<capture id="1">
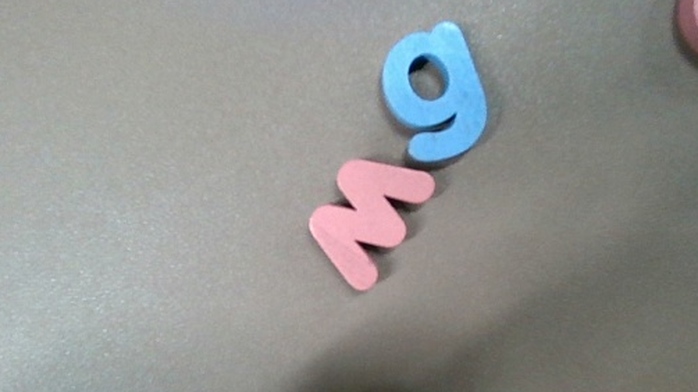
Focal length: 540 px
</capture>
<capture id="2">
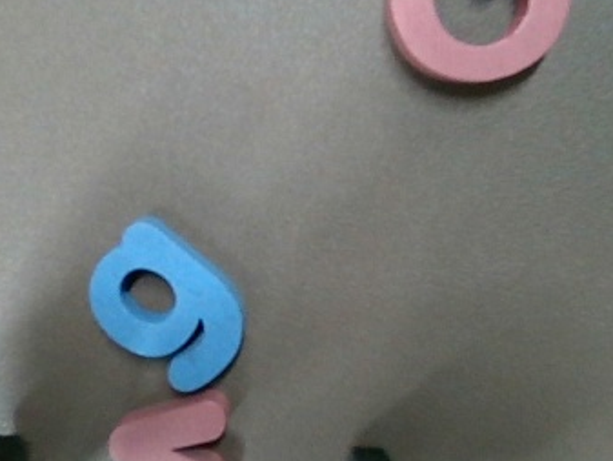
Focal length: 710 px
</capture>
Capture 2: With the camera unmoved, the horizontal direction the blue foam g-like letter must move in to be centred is right.
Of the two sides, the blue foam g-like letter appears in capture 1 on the right.
